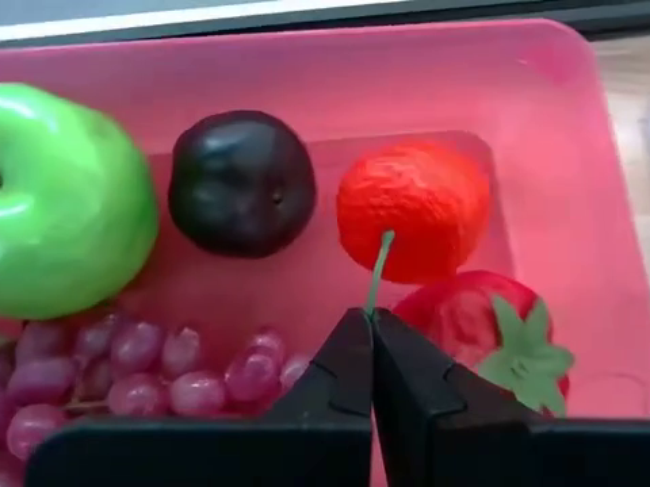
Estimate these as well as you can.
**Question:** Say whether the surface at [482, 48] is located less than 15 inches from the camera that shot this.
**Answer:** Yes

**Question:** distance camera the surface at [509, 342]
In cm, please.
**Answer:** About 13.6 centimeters

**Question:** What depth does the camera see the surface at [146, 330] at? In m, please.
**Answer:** About 0.158 meters

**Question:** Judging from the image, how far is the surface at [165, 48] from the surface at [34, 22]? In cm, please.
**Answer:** About 10.9 centimeters

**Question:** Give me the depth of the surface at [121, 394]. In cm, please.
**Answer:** About 14.5 centimeters

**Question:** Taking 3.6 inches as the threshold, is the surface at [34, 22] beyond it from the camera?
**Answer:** Yes

